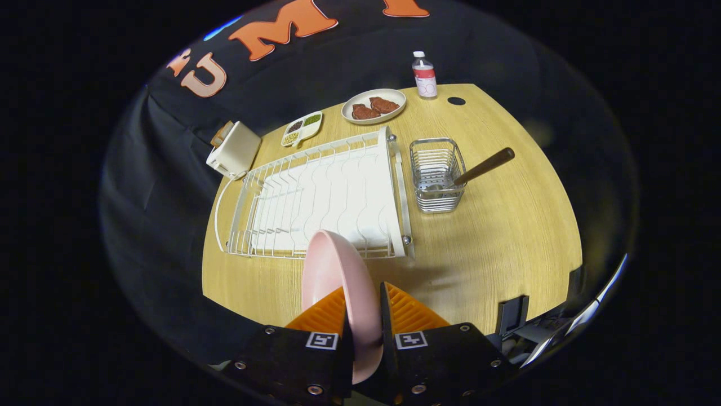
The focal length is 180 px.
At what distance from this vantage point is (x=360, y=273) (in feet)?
0.381

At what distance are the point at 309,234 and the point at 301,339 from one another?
308 millimetres

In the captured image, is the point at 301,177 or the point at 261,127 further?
the point at 261,127

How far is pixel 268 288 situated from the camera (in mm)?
349

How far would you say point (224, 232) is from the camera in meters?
0.499

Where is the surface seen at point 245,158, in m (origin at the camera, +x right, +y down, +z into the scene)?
(-0.427, -0.213, 0.533)

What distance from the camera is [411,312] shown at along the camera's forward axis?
0.095 meters

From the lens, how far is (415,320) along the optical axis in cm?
8.6

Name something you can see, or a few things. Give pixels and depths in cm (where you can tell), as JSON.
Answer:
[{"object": "white toaster", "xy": [233, 151], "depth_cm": 47.8}, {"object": "brown handle", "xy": [484, 166]}, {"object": "pink plate", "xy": [332, 270]}, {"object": "metal wire basket", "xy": [436, 175]}, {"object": "small bottle", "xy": [425, 76], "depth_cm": 33.0}, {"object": "white wire dish rack", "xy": [321, 195]}]

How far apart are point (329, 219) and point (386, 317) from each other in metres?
0.282

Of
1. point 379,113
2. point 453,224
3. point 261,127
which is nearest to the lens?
point 453,224

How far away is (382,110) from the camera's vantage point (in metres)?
0.424

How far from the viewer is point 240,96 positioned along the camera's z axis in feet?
1.627

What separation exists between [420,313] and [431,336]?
0.100 feet

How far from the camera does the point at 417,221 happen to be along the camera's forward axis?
301mm

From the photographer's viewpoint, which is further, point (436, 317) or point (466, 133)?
point (466, 133)

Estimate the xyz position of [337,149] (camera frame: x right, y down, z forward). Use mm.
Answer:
(-69, -171, 430)

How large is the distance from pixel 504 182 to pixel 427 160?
0.158 m
